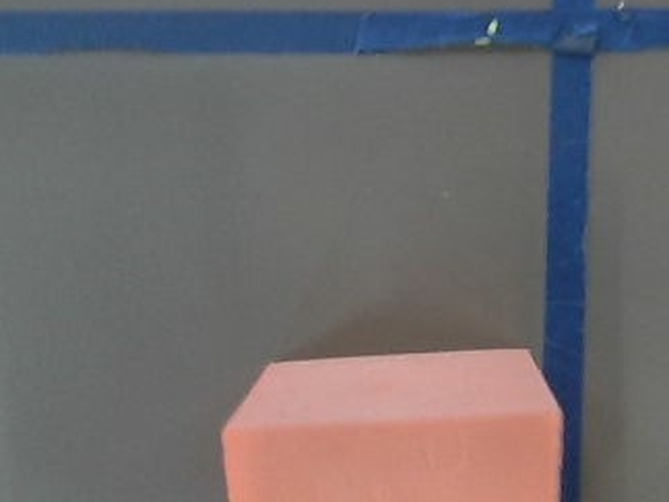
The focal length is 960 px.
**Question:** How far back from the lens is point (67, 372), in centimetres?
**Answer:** 23.6 centimetres

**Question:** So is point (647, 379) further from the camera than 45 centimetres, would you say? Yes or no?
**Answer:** no

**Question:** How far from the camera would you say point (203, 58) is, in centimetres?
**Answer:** 22.4 centimetres

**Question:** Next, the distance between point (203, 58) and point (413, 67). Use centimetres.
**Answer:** 4.8 centimetres

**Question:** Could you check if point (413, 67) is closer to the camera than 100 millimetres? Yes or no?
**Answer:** no

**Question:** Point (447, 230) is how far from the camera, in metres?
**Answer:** 0.223 metres

